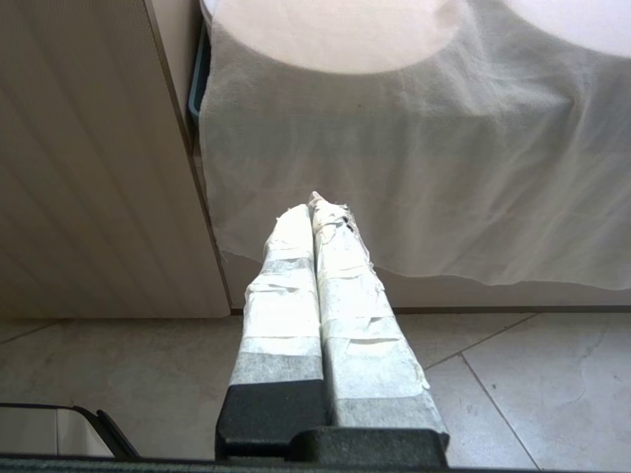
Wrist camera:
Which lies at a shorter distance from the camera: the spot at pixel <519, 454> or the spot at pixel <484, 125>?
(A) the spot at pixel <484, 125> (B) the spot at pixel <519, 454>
(A) the spot at pixel <484, 125>
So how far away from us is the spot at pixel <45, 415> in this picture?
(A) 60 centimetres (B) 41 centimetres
(B) 41 centimetres
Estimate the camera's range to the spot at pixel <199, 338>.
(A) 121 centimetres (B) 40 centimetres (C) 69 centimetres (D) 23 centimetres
(C) 69 centimetres
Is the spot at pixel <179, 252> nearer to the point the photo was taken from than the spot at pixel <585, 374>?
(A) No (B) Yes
(B) Yes
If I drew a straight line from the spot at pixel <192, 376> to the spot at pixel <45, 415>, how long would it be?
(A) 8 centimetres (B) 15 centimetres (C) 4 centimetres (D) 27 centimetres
(D) 27 centimetres
